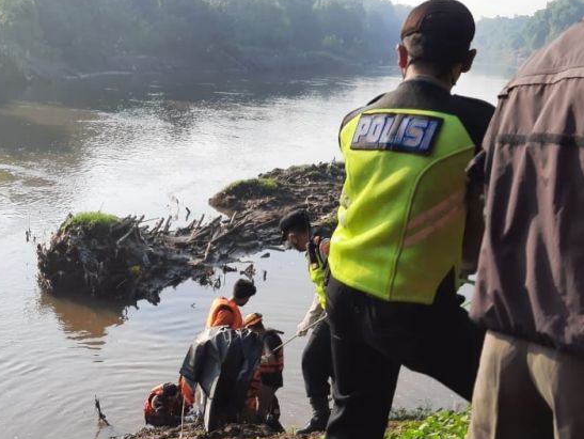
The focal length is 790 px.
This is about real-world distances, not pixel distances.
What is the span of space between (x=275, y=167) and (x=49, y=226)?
11395 millimetres

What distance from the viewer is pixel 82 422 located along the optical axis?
28.6 feet

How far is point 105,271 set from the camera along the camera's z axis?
13678 millimetres

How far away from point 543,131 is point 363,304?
1.11 m

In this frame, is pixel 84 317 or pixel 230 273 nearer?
pixel 84 317

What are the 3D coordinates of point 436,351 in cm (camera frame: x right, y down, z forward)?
(49, 45, 274)

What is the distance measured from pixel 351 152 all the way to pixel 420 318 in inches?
25.1

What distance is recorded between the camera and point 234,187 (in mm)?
21505

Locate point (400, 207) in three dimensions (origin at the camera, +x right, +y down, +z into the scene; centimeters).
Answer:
(35, -4, 268)

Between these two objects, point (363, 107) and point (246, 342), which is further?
point (246, 342)

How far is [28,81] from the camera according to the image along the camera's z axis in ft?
168

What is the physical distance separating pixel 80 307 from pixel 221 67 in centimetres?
6839

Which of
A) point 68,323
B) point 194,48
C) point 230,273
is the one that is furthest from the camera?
point 194,48

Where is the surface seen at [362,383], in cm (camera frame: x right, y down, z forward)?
(26, 61, 295)

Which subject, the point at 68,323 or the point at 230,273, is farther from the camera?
the point at 230,273

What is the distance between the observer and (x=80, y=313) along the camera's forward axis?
12.7 meters

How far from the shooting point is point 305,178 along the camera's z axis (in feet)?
75.6

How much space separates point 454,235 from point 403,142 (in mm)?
350

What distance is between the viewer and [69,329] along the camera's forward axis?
12.0 metres

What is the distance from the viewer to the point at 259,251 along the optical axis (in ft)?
56.0

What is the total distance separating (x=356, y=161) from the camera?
9.41ft

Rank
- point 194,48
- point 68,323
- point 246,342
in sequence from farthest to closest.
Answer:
point 194,48 > point 68,323 > point 246,342

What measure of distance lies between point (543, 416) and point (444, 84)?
135 centimetres
